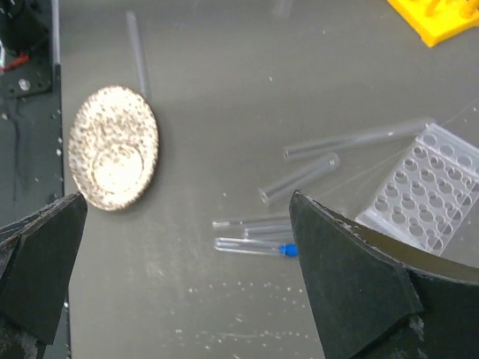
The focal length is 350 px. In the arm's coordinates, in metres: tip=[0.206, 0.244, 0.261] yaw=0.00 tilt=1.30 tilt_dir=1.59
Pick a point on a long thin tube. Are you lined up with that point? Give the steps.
Long thin tube: at (134, 33)
Going straight down, the gripper lands at: (209, 268)
Error right in the image ~ -0.104 m
Error up in the image ~ 0.332 m
Image right, in the arm's axes = (cos(yaw), sin(yaw)) = (cos(0.00), sin(0.00)) = (1.000, 0.000)
Image up, in the arm's axes = (-sin(yaw), cos(yaw)) = (0.000, 1.000)
Move = error right * image right + error up * image up = -0.104 * (1.000, 0.000) + 0.332 * (0.000, 1.000) = (-0.104, 0.332) m
New position = tip + move = (0.206, 0.244) + (-0.104, 0.332) = (0.102, 0.576) m
Length of the move = sqrt((-0.104)**2 + 0.332**2) = 0.348 m
Lined up (within 0.02 m)? 0.348 >= 0.02, so no
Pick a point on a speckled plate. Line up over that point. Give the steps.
Speckled plate: at (114, 135)
Going straight down, the gripper lands at: (209, 268)
Error right in the image ~ -0.118 m
Error up in the image ~ 0.164 m
Image right, in the arm's axes = (cos(yaw), sin(yaw)) = (cos(0.00), sin(0.00)) = (1.000, 0.000)
Image up, in the arm's axes = (-sin(yaw), cos(yaw)) = (0.000, 1.000)
Move = error right * image right + error up * image up = -0.118 * (1.000, 0.000) + 0.164 * (0.000, 1.000) = (-0.118, 0.164) m
New position = tip + move = (0.206, 0.244) + (-0.118, 0.164) = (0.088, 0.408) m
Length of the move = sqrt((-0.118)**2 + 0.164**2) = 0.202 m
Lined up already (within 0.02 m)? 0.202 >= 0.02, so no
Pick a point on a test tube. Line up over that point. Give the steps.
Test tube: at (393, 131)
Going straight down, the gripper lands at: (209, 268)
Error right in the image ~ 0.223 m
Error up in the image ~ 0.152 m
Image right, in the arm's axes = (cos(yaw), sin(yaw)) = (cos(0.00), sin(0.00)) = (1.000, 0.000)
Image up, in the arm's axes = (-sin(yaw), cos(yaw)) = (0.000, 1.000)
Move = error right * image right + error up * image up = 0.223 * (1.000, 0.000) + 0.152 * (0.000, 1.000) = (0.223, 0.152) m
New position = tip + move = (0.206, 0.244) + (0.223, 0.152) = (0.429, 0.396) m
Length of the move = sqrt(0.223**2 + 0.152**2) = 0.270 m
Lined up already (within 0.02 m)? 0.270 >= 0.02, so no
